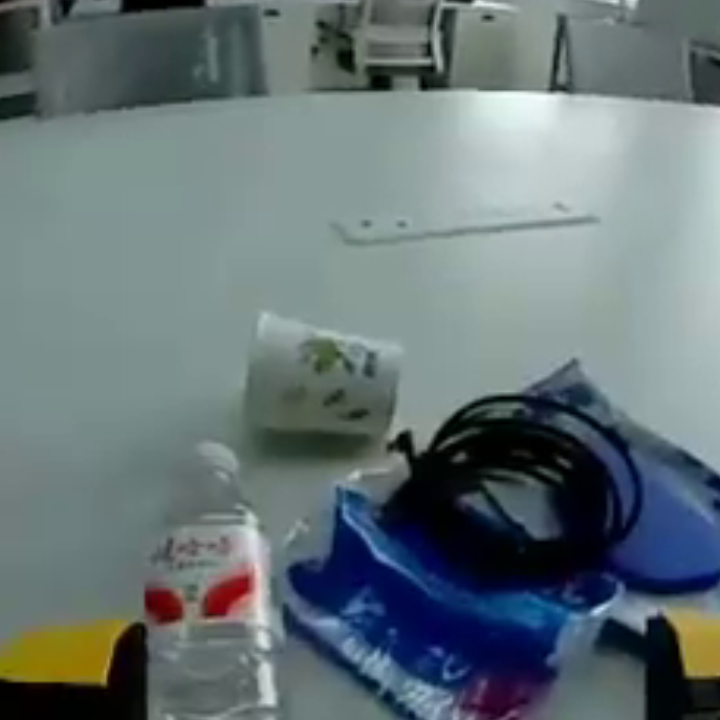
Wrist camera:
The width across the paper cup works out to 7.7 cm.
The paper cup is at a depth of 35.0 cm.
